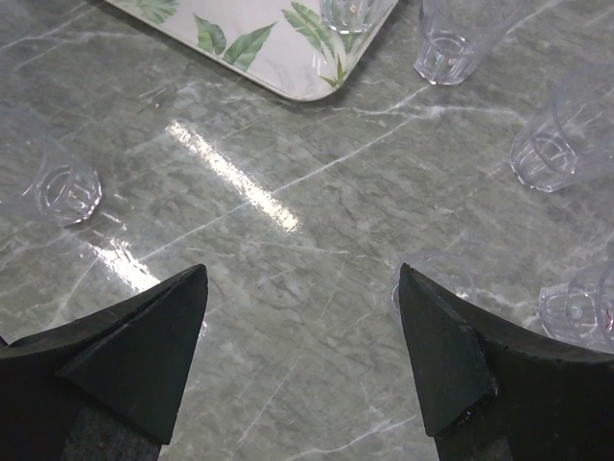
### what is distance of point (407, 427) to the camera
12 inches

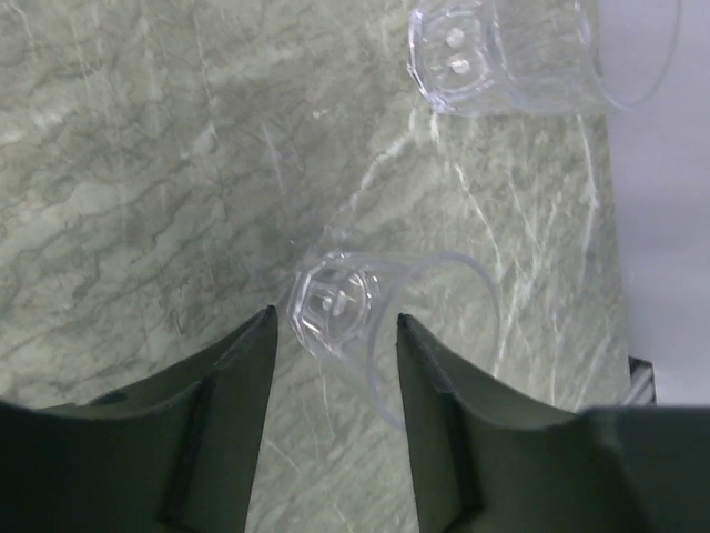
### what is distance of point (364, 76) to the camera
8 inches

